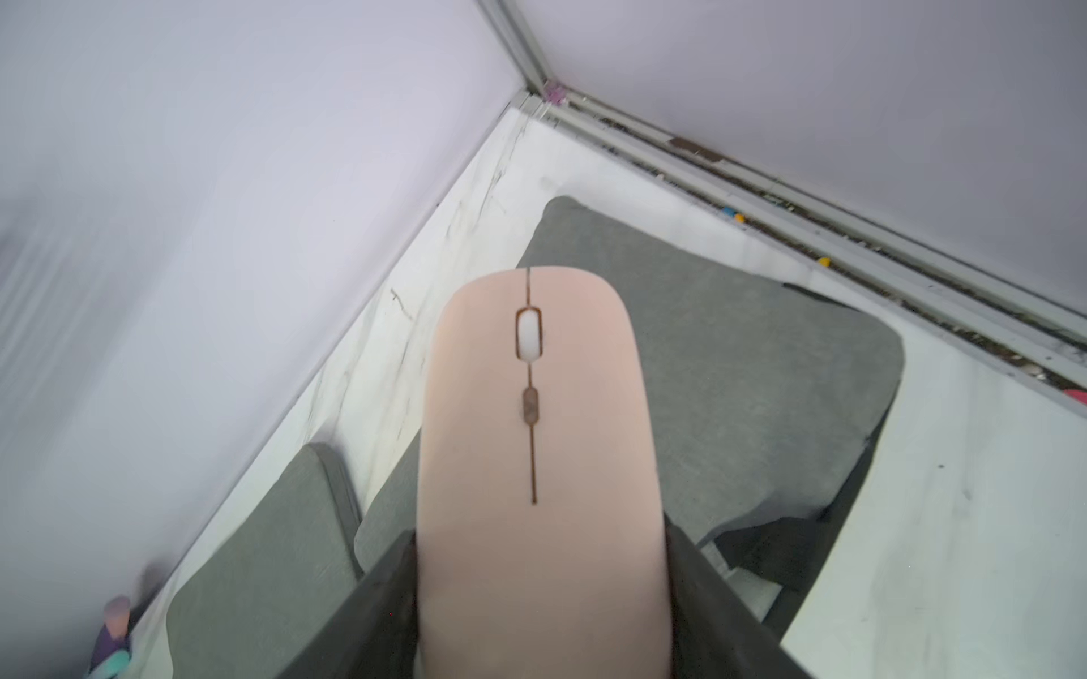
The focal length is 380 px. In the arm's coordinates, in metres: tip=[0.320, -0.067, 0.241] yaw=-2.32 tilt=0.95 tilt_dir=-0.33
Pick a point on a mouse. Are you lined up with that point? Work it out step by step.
Mouse: pixel (538, 470)
Where the gripper would land if lowered vertically: (539, 553)
Gap right in the picture ≈ 0.009 m
Gap up in the picture ≈ 0.017 m
Picture right, in the arm's axes = (cos(yaw), sin(yaw)) = (cos(-2.32), sin(-2.32)) = (-0.681, -0.732)
Picture up, in the arm's axes = (-sin(yaw), cos(yaw)) = (0.732, -0.681)
Move = gap right × picture right + gap up × picture up = 0.009 × (-0.681, -0.732) + 0.017 × (0.732, -0.681) = (0.006, -0.018) m
Goal = tip + move = (0.320, -0.067) + (0.006, -0.018) = (0.326, -0.085) m
Length of the move = √(0.006² + (-0.018)²) = 0.019 m
Lined up (within 0.02 m)? 0.019 < 0.02, so yes
